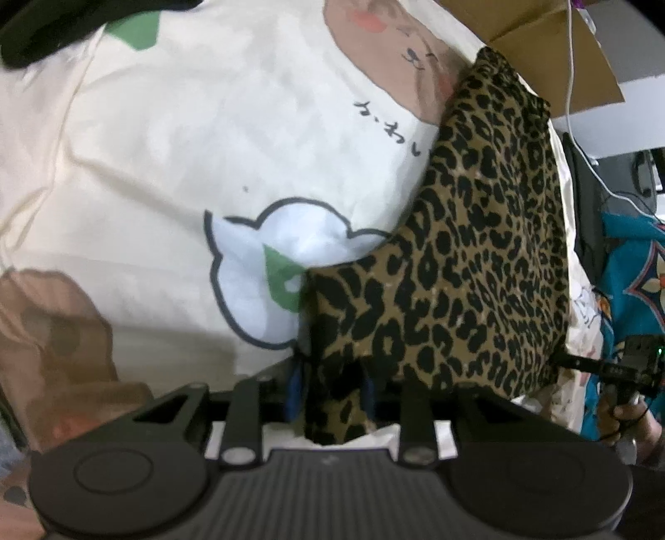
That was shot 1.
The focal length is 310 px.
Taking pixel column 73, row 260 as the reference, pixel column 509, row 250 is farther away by 14.8 centimetres.
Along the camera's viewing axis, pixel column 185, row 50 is 13.1 centimetres out.
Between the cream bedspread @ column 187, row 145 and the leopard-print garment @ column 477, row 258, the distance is 21.5 centimetres.
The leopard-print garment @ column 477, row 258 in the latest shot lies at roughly 22.5 centimetres from the camera.
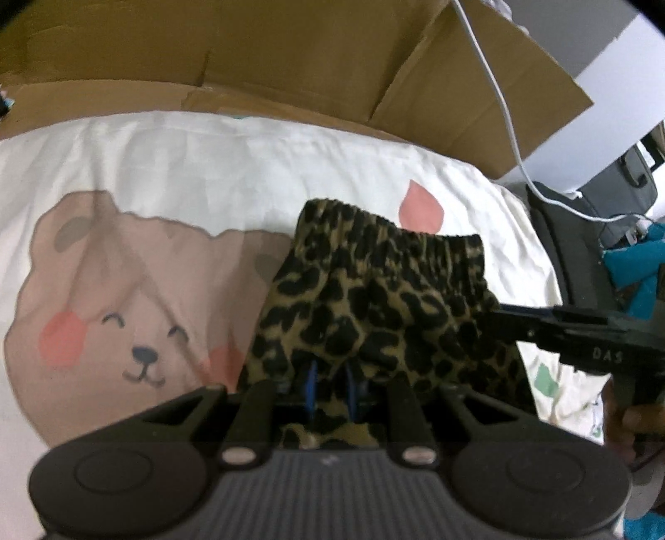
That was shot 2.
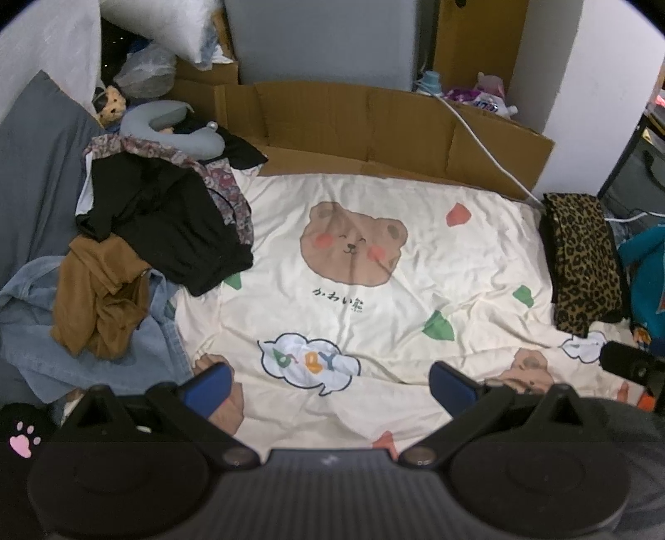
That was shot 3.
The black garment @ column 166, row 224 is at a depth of 56.8 centimetres.
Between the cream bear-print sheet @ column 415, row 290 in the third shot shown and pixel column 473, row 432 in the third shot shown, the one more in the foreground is pixel column 473, row 432 in the third shot shown.
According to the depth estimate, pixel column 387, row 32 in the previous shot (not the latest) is 22.4 centimetres from the camera.
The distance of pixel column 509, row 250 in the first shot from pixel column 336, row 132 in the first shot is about 18.7 centimetres.
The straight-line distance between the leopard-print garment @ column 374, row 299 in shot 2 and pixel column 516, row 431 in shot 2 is 13.8 centimetres.
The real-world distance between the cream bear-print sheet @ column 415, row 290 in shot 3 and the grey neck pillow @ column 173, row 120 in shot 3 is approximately 78.3 centimetres.
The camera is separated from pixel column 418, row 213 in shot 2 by 28.3 centimetres.
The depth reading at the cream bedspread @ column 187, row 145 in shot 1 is 13.2 centimetres.
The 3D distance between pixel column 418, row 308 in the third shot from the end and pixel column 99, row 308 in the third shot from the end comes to 17.1 centimetres.
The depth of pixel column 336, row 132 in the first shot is 18.0 centimetres.
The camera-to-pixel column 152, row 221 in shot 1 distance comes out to 12.2 centimetres.
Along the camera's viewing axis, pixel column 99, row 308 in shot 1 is 10.5 centimetres out.
